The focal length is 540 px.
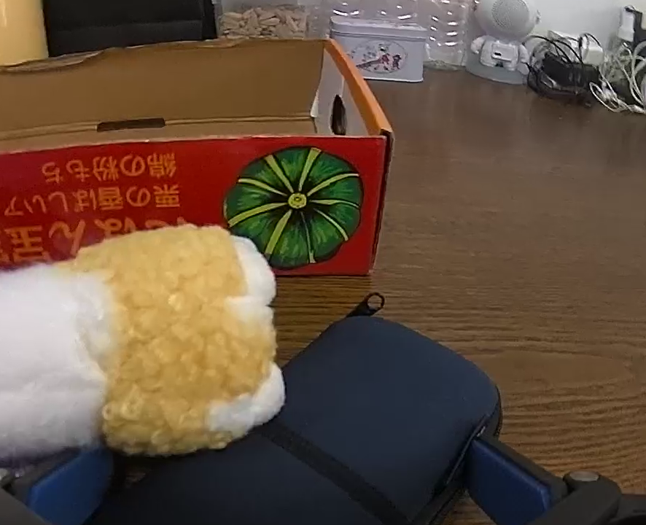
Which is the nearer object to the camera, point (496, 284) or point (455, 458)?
point (455, 458)

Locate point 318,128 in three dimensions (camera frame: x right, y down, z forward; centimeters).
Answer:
(-0.2, -10.2, 40.5)

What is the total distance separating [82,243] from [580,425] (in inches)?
8.91

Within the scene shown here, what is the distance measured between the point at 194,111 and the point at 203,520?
0.38 m

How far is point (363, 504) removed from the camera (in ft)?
0.38

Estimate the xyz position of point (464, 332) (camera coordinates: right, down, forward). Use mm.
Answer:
(62, 30, 230)

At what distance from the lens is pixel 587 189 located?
37.7 centimetres

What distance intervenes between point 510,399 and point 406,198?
16.7cm

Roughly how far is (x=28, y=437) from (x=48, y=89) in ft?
1.25

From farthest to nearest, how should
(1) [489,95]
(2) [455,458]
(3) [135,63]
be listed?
(1) [489,95] > (3) [135,63] > (2) [455,458]

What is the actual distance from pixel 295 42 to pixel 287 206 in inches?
8.96

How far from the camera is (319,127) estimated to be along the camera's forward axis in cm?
40.6

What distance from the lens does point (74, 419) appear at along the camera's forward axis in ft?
0.37

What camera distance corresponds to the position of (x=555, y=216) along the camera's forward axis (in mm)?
332

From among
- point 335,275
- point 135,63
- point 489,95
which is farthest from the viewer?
point 489,95

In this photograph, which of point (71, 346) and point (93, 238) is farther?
point (93, 238)

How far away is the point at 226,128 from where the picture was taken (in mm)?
420

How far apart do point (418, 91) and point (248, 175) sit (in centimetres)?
39.4

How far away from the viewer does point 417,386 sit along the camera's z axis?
153mm

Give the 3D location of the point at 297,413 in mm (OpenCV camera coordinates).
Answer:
(-7, 39, 137)

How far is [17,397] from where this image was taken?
107 mm

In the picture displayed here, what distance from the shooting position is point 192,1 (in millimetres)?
548

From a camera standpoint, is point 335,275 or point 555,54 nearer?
point 335,275
